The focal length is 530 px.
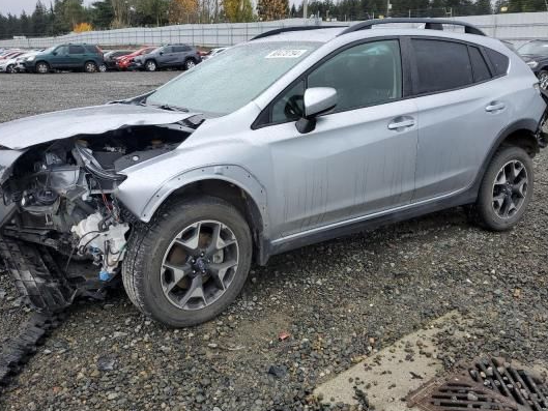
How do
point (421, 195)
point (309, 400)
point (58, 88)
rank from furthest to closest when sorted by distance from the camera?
1. point (58, 88)
2. point (421, 195)
3. point (309, 400)

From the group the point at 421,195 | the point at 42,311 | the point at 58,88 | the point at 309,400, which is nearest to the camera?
the point at 309,400

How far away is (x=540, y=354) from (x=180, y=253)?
2115 millimetres

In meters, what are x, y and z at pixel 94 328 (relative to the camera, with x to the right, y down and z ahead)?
(-1.08, 0.74, 3.19)

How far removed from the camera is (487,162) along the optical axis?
4.40 meters

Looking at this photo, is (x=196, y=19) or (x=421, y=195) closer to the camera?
(x=421, y=195)

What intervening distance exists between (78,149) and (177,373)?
146 cm

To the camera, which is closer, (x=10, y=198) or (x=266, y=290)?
(x=10, y=198)

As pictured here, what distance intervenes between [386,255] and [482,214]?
1.00 metres

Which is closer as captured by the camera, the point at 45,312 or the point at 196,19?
the point at 45,312

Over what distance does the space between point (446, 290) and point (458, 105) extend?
1.46 metres

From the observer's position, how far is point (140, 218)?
9.17 feet

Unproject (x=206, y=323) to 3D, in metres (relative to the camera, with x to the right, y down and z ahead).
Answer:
(-0.42, 0.73, 3.26)

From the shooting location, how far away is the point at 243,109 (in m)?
3.26

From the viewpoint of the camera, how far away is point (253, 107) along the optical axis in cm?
327

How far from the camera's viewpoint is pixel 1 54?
1227 inches

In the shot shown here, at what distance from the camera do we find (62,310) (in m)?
3.24

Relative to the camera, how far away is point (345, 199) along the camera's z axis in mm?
3610

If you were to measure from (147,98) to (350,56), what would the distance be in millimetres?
1705

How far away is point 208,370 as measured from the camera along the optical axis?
112 inches

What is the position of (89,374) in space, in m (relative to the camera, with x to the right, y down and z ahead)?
(-0.97, 0.89, 2.79)

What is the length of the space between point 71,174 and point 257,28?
38.2 metres

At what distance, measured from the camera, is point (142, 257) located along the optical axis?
291cm
